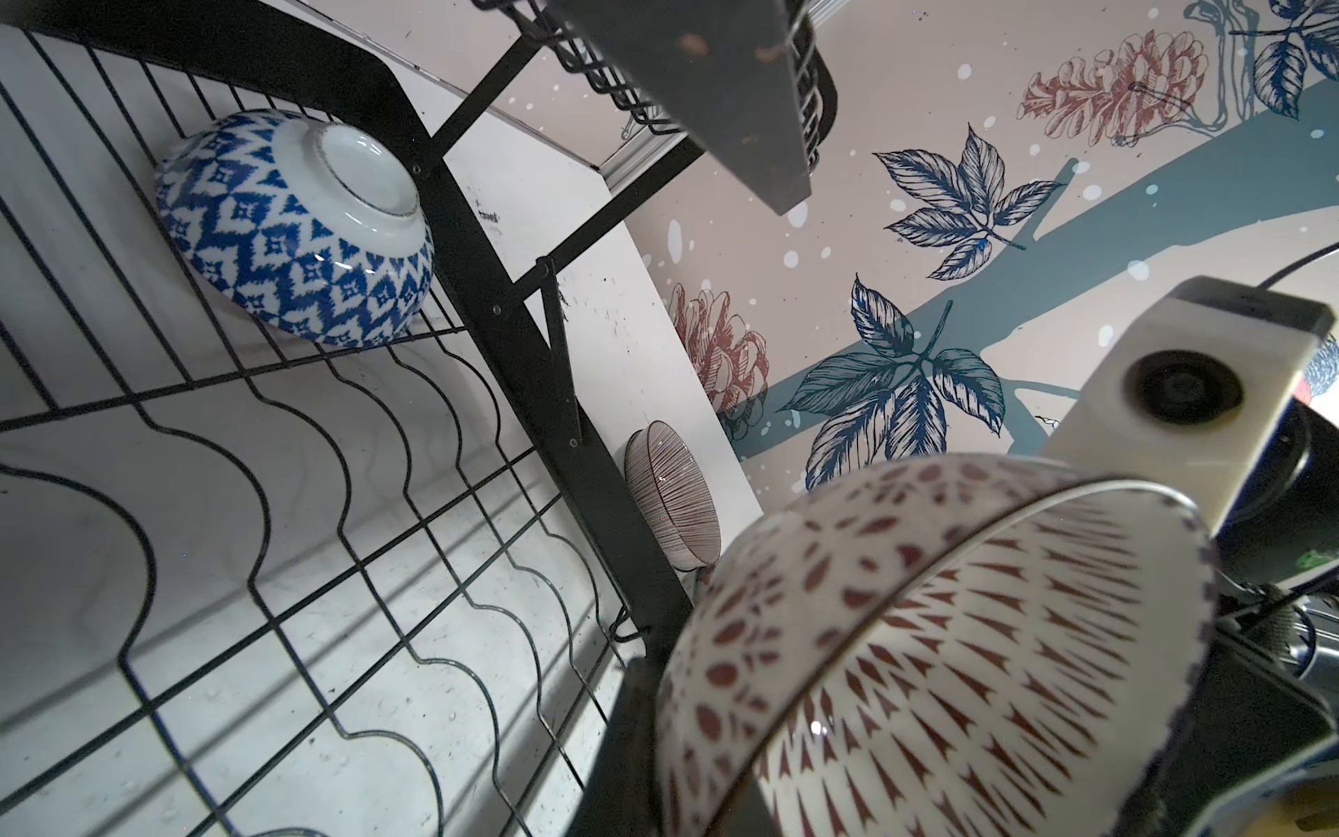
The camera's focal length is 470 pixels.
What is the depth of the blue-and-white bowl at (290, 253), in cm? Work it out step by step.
Physical size ≈ 9.2 cm
Opposite edges: (244, 309), (357, 129)
Size in pixels = √((357 − 244)² + (309 − 129)²) = 213 px
Depth = focal length × physical size ÷ size in pixels = 470 × 9.2 ÷ 213 = 20.3 cm
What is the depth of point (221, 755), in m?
0.16
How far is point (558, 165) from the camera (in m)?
0.62
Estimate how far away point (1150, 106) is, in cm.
54.3
